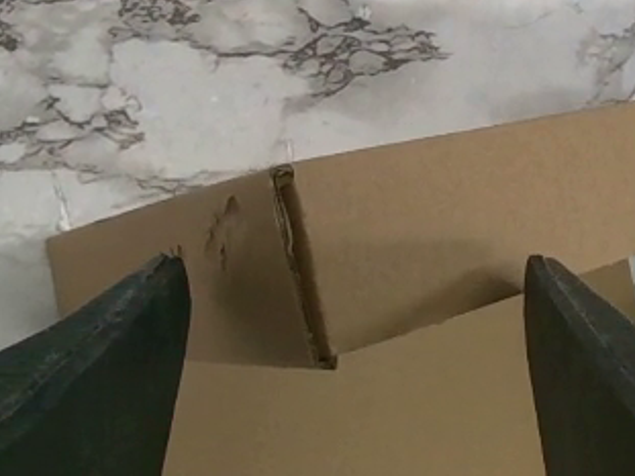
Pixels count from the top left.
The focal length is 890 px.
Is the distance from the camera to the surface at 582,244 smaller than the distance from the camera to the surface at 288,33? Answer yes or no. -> Yes
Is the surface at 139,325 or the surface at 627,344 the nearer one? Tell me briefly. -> The surface at 627,344 is closest.
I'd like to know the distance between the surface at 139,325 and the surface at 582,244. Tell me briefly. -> 8.2 cm or so.
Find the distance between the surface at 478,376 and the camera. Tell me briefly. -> Estimated at 31.8 cm.
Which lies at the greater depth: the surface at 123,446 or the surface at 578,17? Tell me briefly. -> The surface at 578,17, by depth.
